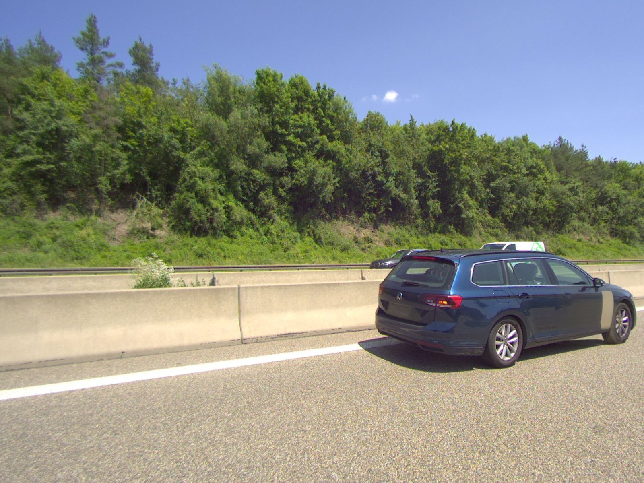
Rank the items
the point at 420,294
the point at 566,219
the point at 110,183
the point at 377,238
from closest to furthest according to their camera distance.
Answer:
the point at 420,294 < the point at 110,183 < the point at 377,238 < the point at 566,219

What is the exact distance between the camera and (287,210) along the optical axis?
125ft

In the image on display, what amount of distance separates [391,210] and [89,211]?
2874 cm

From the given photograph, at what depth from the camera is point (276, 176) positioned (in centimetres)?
3856

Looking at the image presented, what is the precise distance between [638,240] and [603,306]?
7598 centimetres

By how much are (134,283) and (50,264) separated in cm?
2230

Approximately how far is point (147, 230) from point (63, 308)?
28282 mm

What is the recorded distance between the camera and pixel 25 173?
2953 centimetres

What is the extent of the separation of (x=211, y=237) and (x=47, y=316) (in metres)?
27.8

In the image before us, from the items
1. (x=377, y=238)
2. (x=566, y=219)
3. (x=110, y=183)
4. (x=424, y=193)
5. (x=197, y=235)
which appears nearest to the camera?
(x=197, y=235)

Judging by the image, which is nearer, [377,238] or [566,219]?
[377,238]

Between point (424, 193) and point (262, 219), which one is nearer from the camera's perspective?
point (262, 219)

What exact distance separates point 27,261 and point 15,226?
4.58 m

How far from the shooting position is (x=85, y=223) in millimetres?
30030

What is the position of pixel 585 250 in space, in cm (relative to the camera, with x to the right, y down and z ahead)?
(3729, 120, 5353)

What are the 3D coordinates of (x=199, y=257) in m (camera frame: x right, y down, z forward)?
(-8.38, 1.09, 27.98)

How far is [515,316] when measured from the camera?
4.99 m

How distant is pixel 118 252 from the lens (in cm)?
2743

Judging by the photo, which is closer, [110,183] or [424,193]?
[110,183]

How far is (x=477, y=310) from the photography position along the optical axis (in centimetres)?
457

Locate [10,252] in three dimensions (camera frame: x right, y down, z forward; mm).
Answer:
(-18427, 654, 24940)

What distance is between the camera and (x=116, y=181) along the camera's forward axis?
3332 centimetres

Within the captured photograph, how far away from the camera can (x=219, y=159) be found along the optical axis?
3554cm
